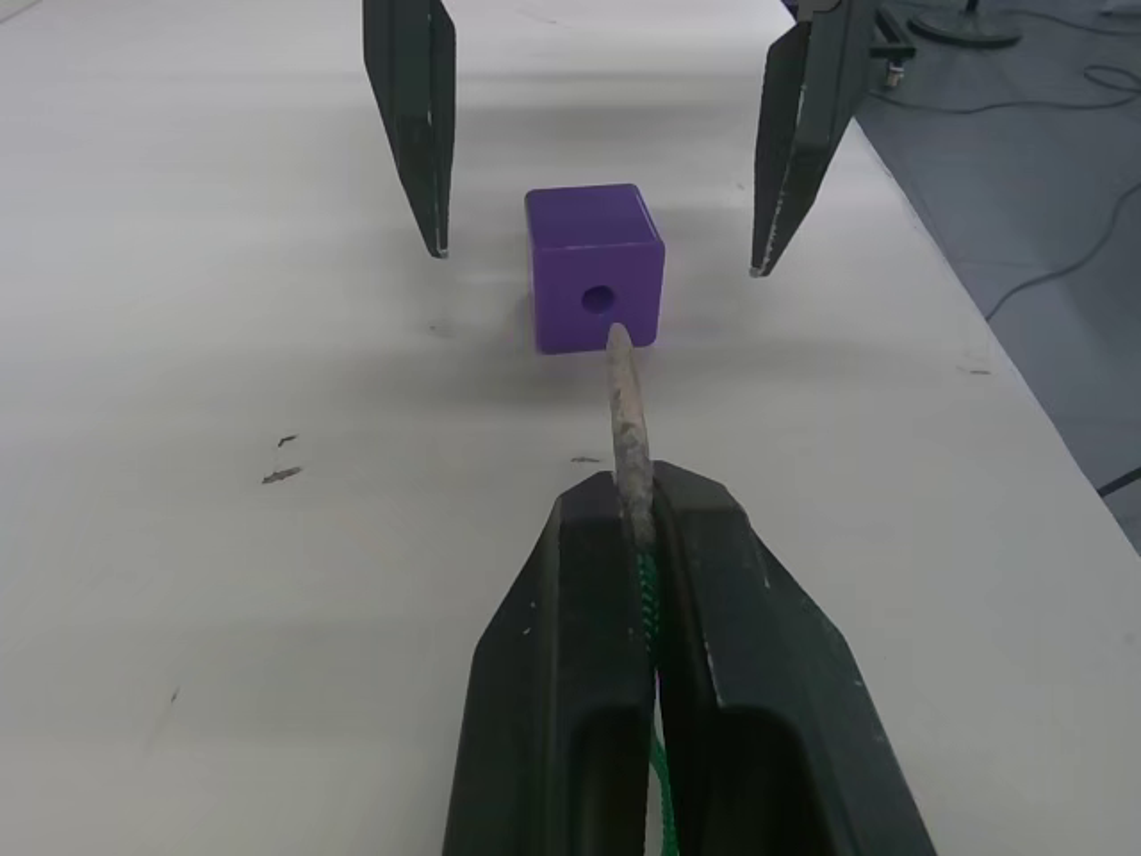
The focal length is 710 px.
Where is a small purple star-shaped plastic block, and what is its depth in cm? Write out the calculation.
Location: (596, 241)
Edges: (532, 272), (664, 263)
Size in the image = √((664 - 532)² + (272 - 263)²) = 132 px
Real size ≈ 2.9 cm
Depth = focal length × real size / size in the image = 710 × 2.9 / 132 = 15.6 cm
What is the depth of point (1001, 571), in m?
0.127
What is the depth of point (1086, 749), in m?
0.105
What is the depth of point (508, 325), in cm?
17.7
